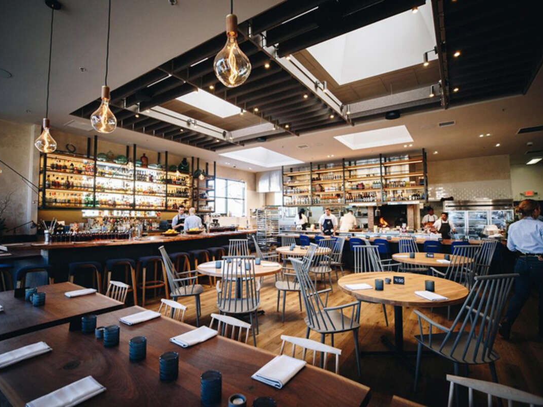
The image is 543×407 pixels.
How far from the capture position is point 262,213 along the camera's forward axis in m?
11.3

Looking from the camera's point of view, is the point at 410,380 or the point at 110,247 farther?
the point at 110,247

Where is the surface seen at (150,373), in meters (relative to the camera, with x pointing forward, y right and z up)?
(1.32, -0.59, -0.82)

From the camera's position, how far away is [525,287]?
3.57 m

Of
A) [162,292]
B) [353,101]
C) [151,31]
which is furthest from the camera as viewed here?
[353,101]

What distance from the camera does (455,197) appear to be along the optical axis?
10590mm

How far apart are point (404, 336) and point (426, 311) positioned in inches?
53.4

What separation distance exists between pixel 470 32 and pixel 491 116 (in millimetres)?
3341

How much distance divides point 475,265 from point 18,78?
7.52 meters

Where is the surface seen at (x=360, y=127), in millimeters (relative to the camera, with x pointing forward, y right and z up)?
(6837, 2121, 1827)

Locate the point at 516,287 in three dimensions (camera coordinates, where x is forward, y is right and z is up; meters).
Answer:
(3.61, 3.04, -1.05)

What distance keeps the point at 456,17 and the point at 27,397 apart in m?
4.81

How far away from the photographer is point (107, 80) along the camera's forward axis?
4.32 metres

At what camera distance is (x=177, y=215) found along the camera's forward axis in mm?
8362

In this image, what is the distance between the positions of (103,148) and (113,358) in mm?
7870

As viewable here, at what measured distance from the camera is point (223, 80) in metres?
2.10

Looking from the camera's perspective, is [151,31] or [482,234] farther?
[482,234]

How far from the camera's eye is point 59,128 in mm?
6557

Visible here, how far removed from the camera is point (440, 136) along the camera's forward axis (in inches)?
294

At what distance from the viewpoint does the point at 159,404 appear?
1.10m

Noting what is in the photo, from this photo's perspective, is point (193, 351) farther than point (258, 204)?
No

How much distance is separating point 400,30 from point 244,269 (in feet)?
15.5

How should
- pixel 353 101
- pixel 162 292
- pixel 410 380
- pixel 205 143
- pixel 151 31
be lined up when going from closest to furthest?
pixel 410 380 → pixel 151 31 → pixel 162 292 → pixel 353 101 → pixel 205 143
